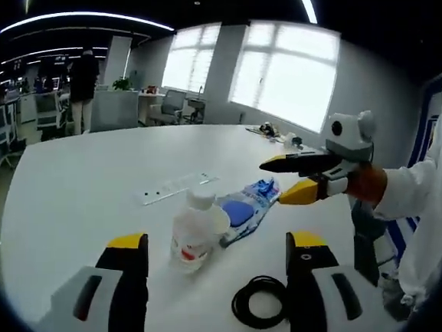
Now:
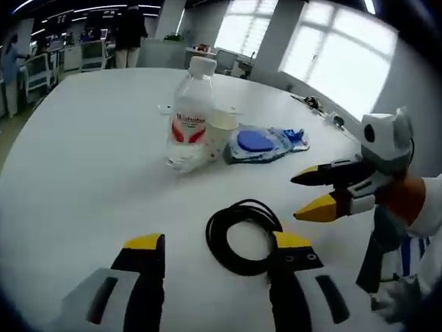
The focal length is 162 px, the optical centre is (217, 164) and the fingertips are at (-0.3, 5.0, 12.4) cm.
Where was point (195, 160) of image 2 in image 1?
[200, 260]
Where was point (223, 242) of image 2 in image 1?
[249, 313]
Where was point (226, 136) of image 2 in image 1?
[221, 232]
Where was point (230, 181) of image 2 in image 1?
[232, 263]
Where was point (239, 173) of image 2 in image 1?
[237, 251]
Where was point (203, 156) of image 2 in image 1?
[205, 255]
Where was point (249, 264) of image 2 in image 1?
[271, 320]
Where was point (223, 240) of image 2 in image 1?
[248, 312]
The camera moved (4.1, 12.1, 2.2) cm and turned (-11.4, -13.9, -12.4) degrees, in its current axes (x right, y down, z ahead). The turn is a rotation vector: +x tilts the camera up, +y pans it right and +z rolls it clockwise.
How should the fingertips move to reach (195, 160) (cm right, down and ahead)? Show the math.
In image 1: (200, 260)
Lens distortion: too large to triangulate
Estimated depth: about 26.0 cm
Right of the camera = (x - centre x) * depth / focal length = (195 - 217) * 26.0 / 162 = -3.5 cm
Down from the camera = (y - centre y) * depth / focal length = (160 - 164) * 26.0 / 162 = -0.6 cm
From the fingertips = (right, down, depth) - fingertips = (-3.5, -0.6, 26.0) - (-0.3, 5.0, 12.4) = (-3.2, -5.6, 13.6) cm
If I closed now, would that point be between the fingertips? no
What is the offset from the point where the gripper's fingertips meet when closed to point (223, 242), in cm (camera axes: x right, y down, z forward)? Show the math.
In image 1: (249, 313)
Lens distortion: too large to triangulate
Estimated depth: about 18.1 cm
Right of the camera: about 0.8 cm
Down from the camera: about 9.5 cm
From the fingertips = (right, down, depth) - fingertips = (0.8, 9.5, 18.1) - (-0.3, 5.0, 12.4) = (1.1, 4.5, 5.7) cm
If I closed now, would that point be between the fingertips? no
